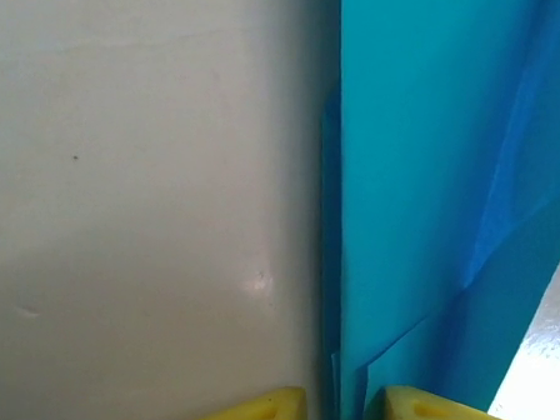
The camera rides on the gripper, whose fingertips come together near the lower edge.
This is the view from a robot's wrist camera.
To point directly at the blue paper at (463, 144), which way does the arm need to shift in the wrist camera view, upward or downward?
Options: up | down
up
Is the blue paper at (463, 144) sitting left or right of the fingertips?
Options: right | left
right
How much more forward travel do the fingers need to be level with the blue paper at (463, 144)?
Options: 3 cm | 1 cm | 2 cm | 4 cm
4 cm
